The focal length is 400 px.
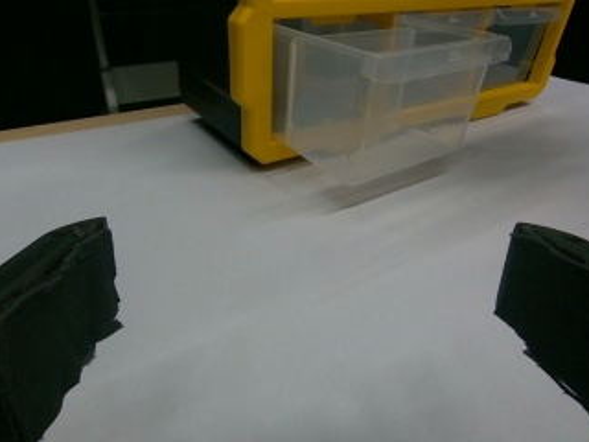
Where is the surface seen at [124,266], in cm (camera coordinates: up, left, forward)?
(-2.5, 9.4, 21.4)

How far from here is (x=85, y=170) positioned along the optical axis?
0.996 ft

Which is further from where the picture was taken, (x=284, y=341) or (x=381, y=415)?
(x=284, y=341)

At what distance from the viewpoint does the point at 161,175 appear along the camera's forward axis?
302mm

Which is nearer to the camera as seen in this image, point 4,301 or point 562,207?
point 4,301

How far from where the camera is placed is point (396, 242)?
24.6 centimetres

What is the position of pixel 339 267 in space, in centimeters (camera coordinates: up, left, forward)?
(-2.6, -2.4, 22.2)

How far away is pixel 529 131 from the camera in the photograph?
416mm

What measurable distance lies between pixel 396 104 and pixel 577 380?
0.624ft

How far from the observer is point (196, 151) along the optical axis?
0.34 meters

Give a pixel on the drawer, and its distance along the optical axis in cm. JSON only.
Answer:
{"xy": [385, 91], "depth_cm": 22.7}

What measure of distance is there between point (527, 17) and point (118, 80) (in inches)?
58.15

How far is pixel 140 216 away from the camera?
25.4cm

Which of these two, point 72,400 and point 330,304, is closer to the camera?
point 72,400

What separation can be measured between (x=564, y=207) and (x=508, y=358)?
0.539ft

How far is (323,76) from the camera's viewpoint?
24.0 cm

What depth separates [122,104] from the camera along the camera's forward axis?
1.56m
